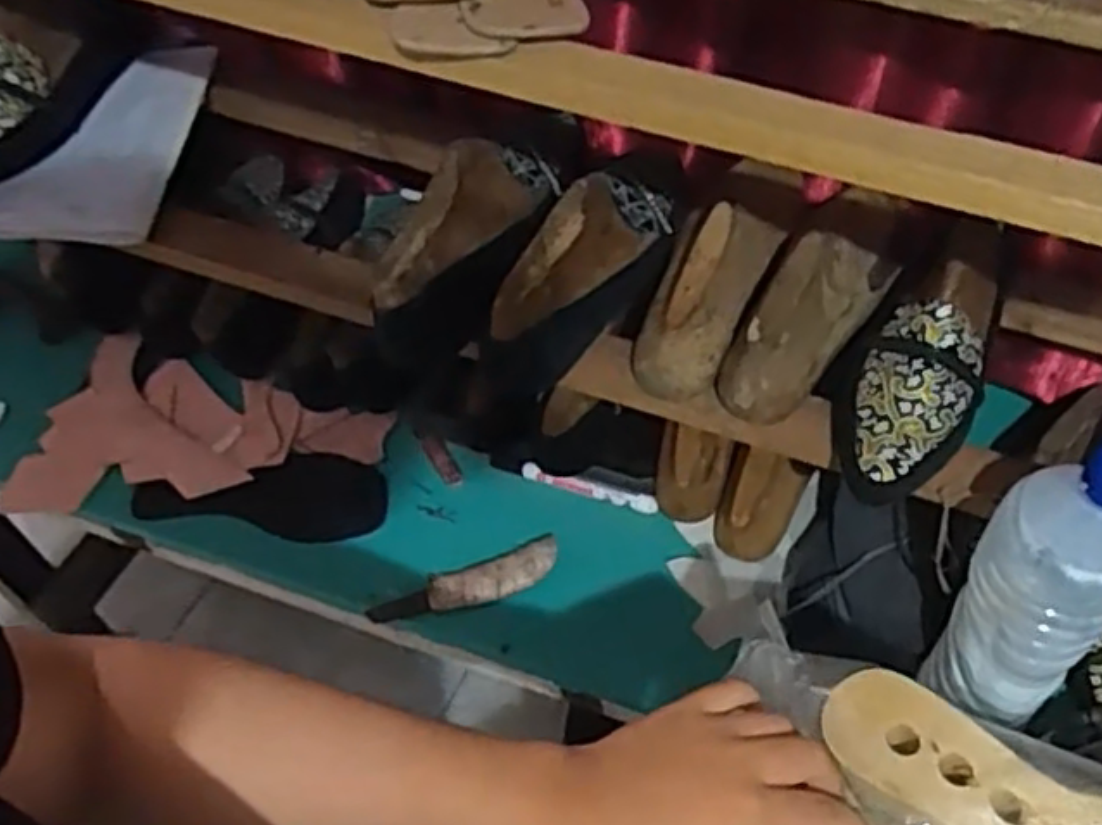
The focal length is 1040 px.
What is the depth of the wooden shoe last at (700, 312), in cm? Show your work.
Opposite edges: (744, 209), (652, 394)
Physical span ≈ 13.7 cm
Apparent span = sqrt((744 - 652)^2 + (394 - 209)^2) = 207 px
Depth = focal length * physical span / apparent span = 1040 * 13.7 / 207 = 68.8 cm
